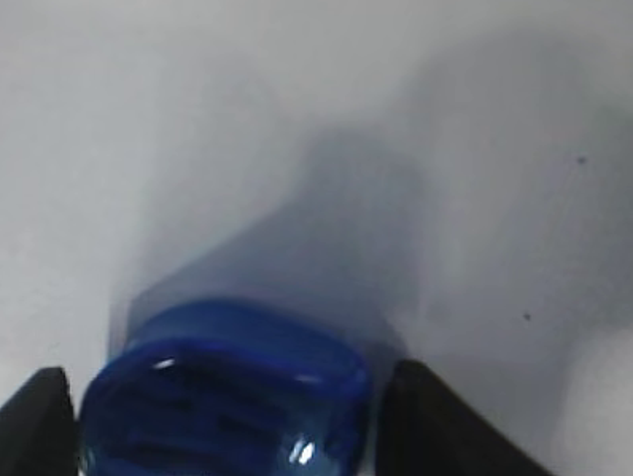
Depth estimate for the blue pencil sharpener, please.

10.9 centimetres

